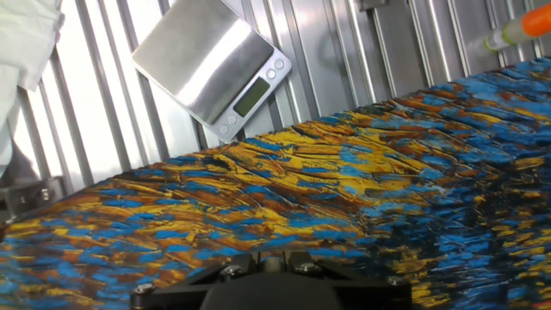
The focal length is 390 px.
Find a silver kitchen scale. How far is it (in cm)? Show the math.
Position in the image: (205, 56)
Endpoints: (162, 20), (261, 104)
Apparent span = sqrt((261 - 162)**2 + (104 - 20)**2) = 130 px
Actual span ~ 12.3 cm
Distance from the camera = focal length * actual span / apparent span = 390 * 12.3 / 130 = 36.9 cm
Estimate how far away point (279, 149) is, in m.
0.40
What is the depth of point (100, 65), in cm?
38.7
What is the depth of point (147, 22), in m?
0.39
